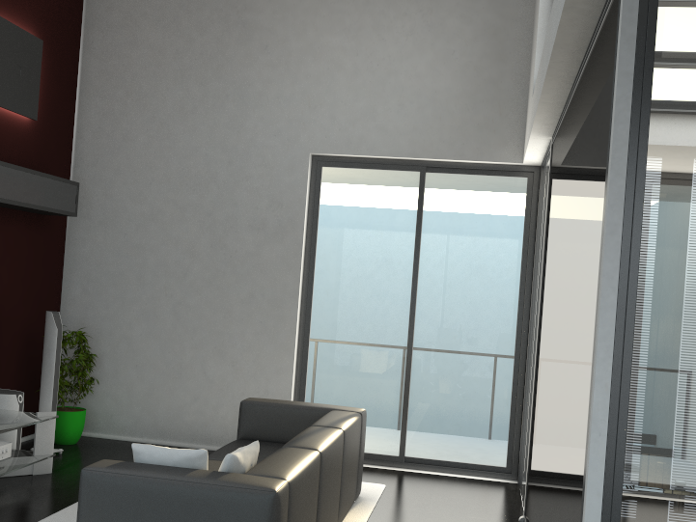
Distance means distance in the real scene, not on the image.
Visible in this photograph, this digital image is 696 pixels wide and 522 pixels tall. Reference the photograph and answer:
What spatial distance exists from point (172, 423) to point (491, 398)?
2.86 m

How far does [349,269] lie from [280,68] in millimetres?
1892

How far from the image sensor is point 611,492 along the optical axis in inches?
107

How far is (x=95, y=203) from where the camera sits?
790 cm

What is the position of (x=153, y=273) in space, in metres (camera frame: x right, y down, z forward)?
(-1.78, 0.11, 7.78)

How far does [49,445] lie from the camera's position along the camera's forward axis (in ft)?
20.7

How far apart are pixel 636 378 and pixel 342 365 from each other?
4977 millimetres

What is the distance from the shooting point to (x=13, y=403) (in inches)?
258

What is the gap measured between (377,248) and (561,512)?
4.26 metres

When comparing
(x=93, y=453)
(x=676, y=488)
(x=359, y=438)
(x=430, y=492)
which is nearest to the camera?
(x=676, y=488)

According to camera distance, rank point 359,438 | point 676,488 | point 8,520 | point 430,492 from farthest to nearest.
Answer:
point 430,492 → point 359,438 → point 8,520 → point 676,488

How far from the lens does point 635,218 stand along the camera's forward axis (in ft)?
8.97

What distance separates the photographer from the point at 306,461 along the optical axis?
4.28 metres

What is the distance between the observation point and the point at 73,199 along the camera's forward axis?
7.42m

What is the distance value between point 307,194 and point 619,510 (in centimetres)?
524

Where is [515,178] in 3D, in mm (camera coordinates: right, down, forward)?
(1448, -715, 7412)

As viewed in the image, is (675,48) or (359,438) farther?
(359,438)

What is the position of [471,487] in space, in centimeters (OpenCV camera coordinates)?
(100, 184, 689)

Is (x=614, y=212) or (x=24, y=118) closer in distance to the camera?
(x=614, y=212)

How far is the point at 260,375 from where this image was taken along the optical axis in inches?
298

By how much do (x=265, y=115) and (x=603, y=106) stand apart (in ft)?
16.1

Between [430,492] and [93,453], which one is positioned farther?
[93,453]

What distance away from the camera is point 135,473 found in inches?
148
